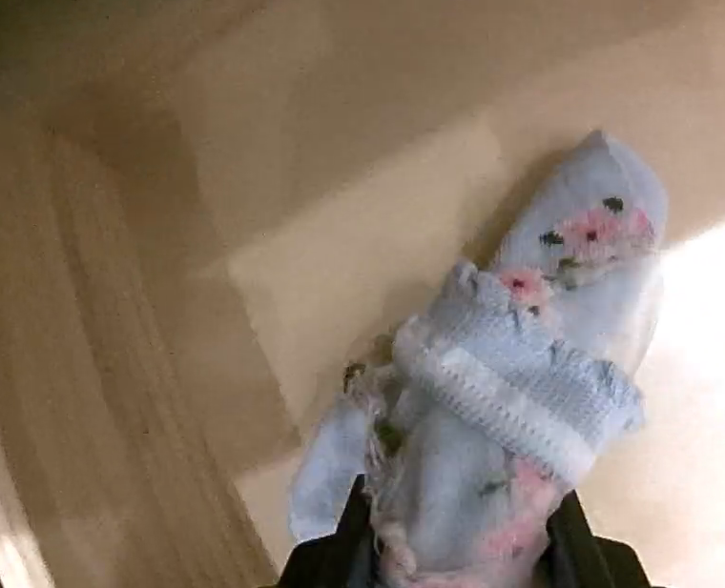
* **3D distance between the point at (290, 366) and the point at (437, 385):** 2.2 inches
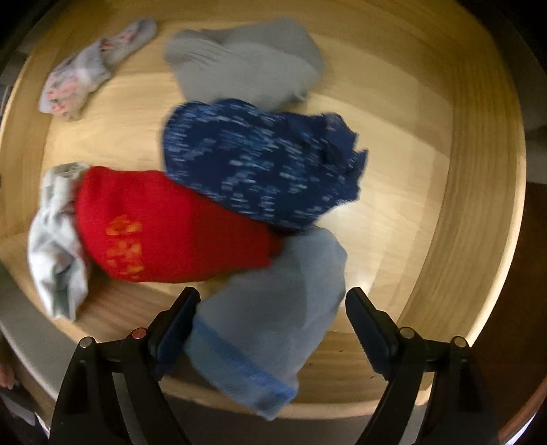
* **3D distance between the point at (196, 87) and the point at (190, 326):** 4.7 inches
